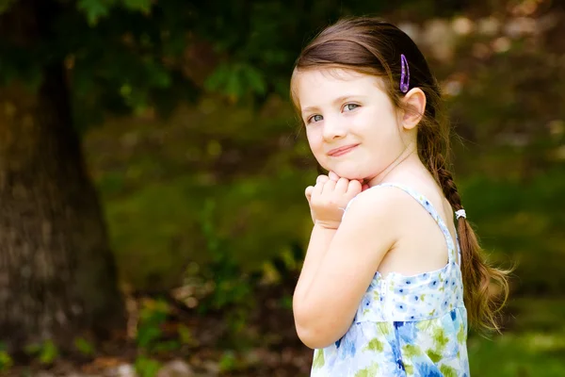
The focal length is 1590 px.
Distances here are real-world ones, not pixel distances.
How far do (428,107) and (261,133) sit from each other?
42.1ft

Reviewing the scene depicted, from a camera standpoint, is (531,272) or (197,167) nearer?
(531,272)

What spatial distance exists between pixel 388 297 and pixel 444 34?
17.3 metres

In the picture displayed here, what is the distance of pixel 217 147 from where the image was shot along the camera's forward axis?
1638cm

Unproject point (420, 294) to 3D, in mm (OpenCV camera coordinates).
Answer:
(318, 244, 3665)

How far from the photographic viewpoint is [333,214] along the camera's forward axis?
3.78 meters

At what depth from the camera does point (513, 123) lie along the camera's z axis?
16.3m

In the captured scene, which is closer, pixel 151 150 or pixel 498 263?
pixel 498 263

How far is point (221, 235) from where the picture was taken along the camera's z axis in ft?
40.4

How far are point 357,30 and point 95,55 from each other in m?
3.40

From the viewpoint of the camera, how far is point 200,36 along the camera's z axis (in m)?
7.11

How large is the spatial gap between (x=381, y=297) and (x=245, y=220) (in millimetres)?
9124

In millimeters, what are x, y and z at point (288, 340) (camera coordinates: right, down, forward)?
(34, 847, 8852)

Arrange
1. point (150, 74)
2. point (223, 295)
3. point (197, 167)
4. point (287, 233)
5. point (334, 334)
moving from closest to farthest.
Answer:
point (334, 334) → point (150, 74) → point (223, 295) → point (287, 233) → point (197, 167)

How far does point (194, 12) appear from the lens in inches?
277

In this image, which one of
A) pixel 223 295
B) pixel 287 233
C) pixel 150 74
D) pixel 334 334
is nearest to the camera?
pixel 334 334

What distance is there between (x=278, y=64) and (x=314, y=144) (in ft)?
10.8

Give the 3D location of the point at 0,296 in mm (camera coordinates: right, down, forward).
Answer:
(-1532, 586, 8631)

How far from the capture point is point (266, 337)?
348 inches

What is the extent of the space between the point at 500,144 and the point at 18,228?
758cm

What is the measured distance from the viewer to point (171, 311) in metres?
9.41

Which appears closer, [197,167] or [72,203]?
[72,203]

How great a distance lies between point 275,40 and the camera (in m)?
6.84
